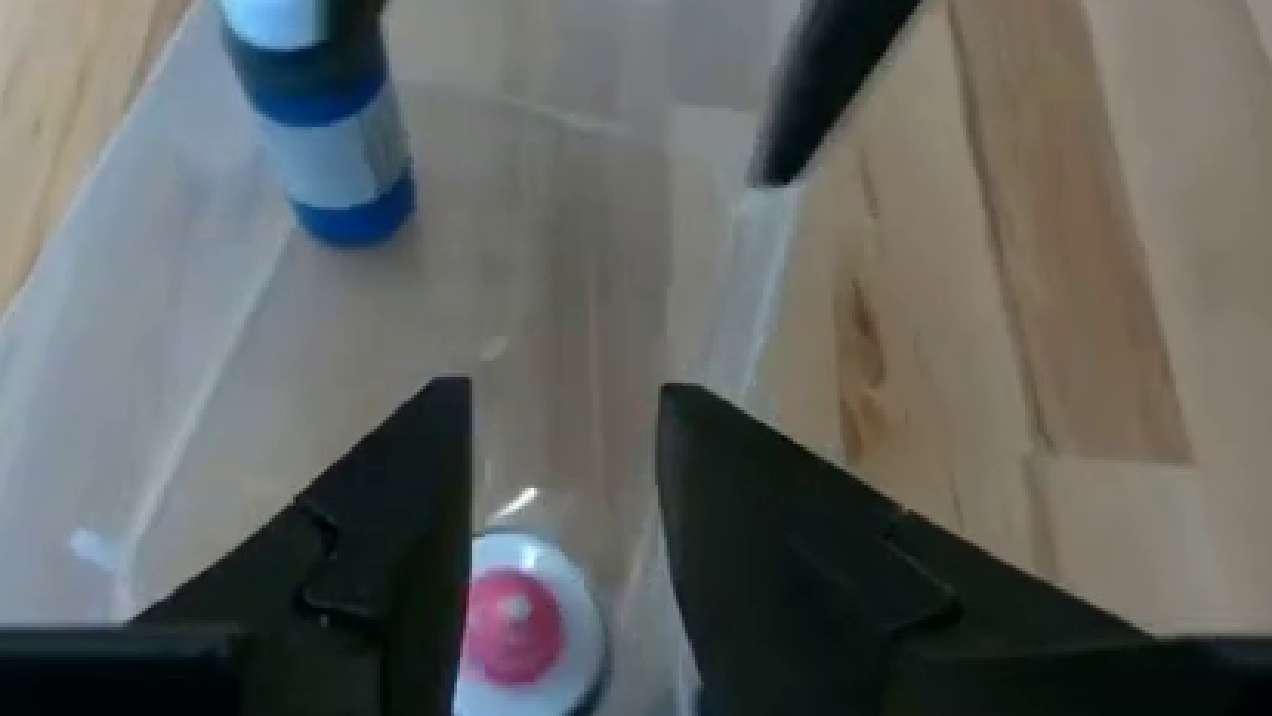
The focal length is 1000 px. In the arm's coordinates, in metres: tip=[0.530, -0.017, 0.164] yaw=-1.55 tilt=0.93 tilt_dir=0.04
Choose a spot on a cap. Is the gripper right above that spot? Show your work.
Cap: pixel (523, 618)
Going straight down, the gripper lands at: (551, 676)
Gap right in the picture ≈ -0.007 m
Gap up in the picture ≈ 0.011 m
Picture right, in the arm's axes = (cos(yaw), sin(yaw)) = (cos(-1.55), sin(-1.55)) = (0.021, -1.000)
Picture up, in the arm's axes = (-sin(yaw), cos(yaw)) = (1.000, 0.021)
Move = gap right × picture right + gap up × picture up = -0.007 × (0.021, -1.000) + 0.011 × (1.000, 0.021) = (0.011, 0.007) m
Goal = tip + move = (0.530, -0.017) + (0.011, 0.007) = (0.541, -0.010) m
Length of the move = √(0.011² + 0.007²) = 0.013 m
Lined up (within 0.02 m)? 0.013 < 0.02, so yes
